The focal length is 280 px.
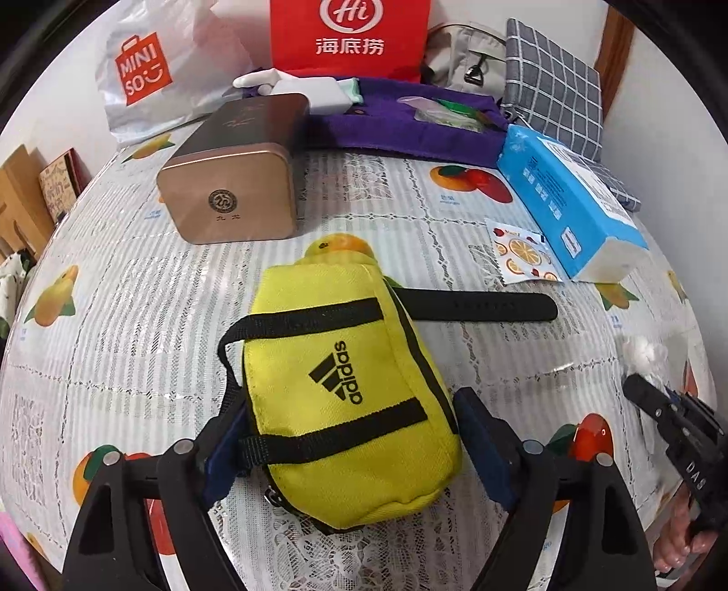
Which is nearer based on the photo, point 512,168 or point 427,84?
point 512,168

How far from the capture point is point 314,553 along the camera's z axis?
0.08 metres

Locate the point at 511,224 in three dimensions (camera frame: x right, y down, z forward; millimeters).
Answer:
(125, -75, 197)

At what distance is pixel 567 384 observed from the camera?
0.13 meters

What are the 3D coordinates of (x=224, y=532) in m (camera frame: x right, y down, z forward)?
(-0.059, 0.094, 0.083)

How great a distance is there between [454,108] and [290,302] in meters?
0.32

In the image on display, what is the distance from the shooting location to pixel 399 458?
84 millimetres

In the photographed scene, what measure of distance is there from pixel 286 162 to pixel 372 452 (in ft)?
0.45

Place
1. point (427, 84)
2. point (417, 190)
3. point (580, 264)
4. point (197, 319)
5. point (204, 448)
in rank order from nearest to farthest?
point (204, 448) < point (197, 319) < point (580, 264) < point (417, 190) < point (427, 84)

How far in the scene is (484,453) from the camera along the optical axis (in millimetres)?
75

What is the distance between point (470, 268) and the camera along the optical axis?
0.17m

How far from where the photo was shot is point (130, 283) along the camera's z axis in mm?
142

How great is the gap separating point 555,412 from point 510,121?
1.317 ft

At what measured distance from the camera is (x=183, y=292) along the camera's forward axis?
5.59 inches

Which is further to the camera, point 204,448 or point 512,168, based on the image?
point 512,168

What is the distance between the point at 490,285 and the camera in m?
0.16

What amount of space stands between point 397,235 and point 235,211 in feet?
0.34

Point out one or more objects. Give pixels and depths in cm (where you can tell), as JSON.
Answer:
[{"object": "bronze tin", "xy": [232, 175], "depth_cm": 12.3}, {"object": "Miniso bag", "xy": [150, 77]}, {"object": "red bag", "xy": [350, 36]}]
